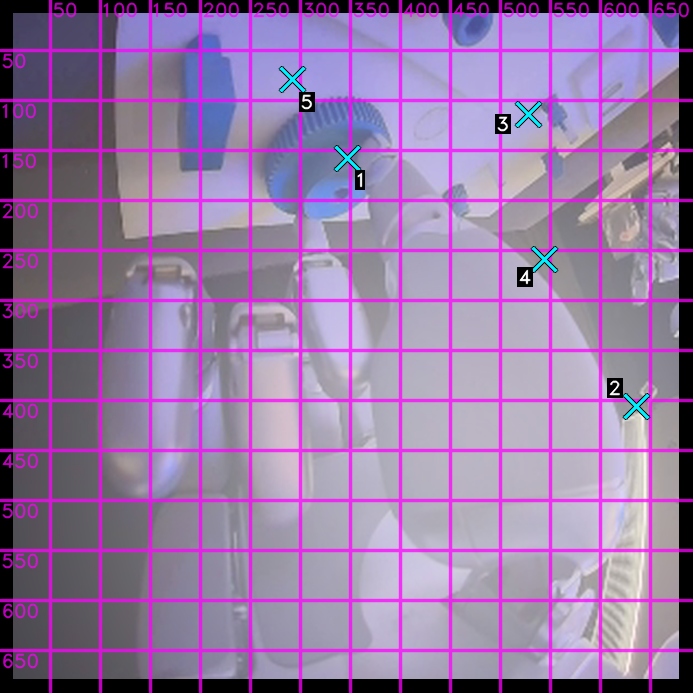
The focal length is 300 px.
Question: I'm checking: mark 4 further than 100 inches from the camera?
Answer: no

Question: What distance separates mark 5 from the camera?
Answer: Close to 3.3 inches.

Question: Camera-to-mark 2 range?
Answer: 73.5 inches or so.

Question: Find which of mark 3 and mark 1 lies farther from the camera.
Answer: Mark 3 is further away.

